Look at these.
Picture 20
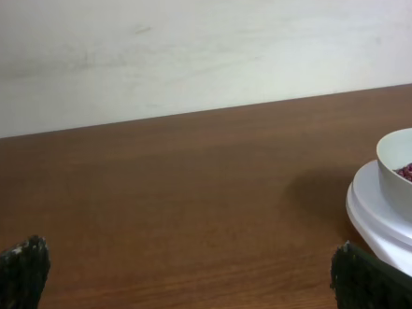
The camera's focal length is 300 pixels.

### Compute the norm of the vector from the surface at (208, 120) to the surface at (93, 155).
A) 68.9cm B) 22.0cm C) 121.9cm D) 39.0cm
B)

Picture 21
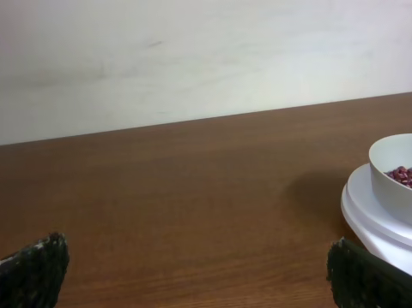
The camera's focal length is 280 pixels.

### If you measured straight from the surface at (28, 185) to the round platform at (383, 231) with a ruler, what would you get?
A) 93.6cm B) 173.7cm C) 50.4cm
C)

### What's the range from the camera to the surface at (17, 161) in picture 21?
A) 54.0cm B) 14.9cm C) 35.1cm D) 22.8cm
A)

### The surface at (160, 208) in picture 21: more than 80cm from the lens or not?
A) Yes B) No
B)

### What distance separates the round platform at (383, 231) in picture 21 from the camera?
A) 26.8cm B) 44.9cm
A)

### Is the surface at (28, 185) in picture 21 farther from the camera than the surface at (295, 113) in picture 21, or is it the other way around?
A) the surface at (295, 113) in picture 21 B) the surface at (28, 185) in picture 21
A)

